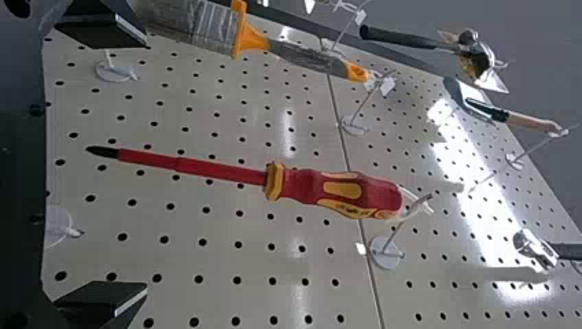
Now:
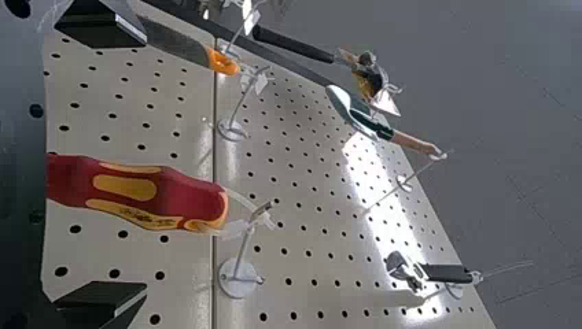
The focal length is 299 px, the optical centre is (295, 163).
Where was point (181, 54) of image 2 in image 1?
[326, 70]
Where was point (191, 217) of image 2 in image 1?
[382, 208]
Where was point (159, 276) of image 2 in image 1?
[330, 251]
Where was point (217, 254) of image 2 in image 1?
[365, 234]
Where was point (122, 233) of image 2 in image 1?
[298, 219]
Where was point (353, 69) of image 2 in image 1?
[456, 51]
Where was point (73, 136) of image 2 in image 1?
[249, 145]
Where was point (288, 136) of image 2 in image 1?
[398, 125]
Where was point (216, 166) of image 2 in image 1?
[348, 160]
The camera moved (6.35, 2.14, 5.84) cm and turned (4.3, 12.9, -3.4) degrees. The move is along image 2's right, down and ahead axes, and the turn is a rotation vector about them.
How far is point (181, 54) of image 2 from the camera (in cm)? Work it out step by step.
Same point in image 1: (326, 70)
Lens distortion: small
With the camera's turn undone = (326, 70) rotated by (-4.3, -12.9, 3.4) degrees = (263, 94)
Parallax in x = 263 - 181 = 82 px
Pixels from centre = 263 - 295 = -32 px
Depth = (focal length · move right - pixels from centre · move ahead) / parallax = (299 · 6.35 - (-32) · 5.84) / 82 = (1898.65 - (-186.88)) / 82 = 2085.53 / 82 = 25.4 cm
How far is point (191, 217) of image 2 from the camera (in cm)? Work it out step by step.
Same point in image 1: (382, 208)
Lens distortion: small
With the camera's turn undone = (382, 208) rotated by (-4.3, -12.9, 3.4) degrees = (310, 232)
Parallax in x = 310 - 191 = 119 px
Pixels from centre = 310 - 295 = 15 px
Depth = (focal length · move right - pixels from centre · move ahead) / parallax = (299 · 6.35 - 15 · 5.84) / 119 = (1898.65 - 87.6) / 119 = 1811.05 / 119 = 15.2 cm
